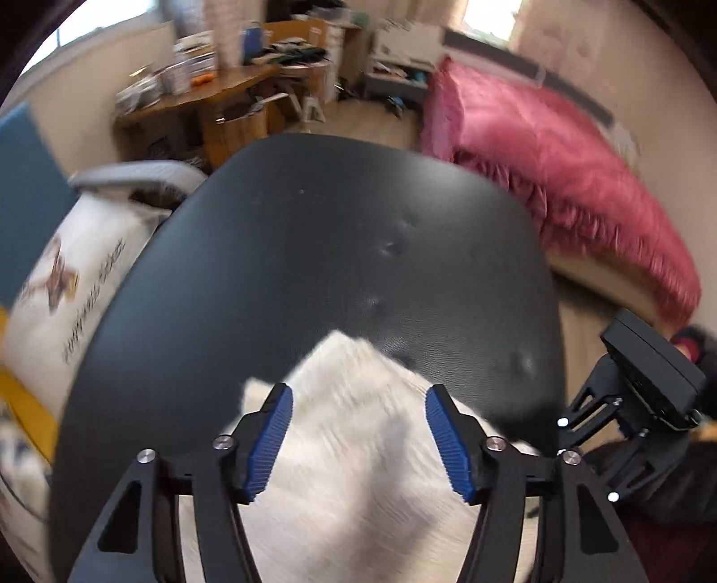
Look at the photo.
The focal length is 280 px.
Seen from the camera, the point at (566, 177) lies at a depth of 0.621 m.
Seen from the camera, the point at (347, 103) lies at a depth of 1.888 m.
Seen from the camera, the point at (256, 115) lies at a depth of 0.799 m.
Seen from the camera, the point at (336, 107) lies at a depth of 1.819 m.
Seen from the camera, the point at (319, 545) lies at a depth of 0.147 m.
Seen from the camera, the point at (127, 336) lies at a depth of 0.227 m.
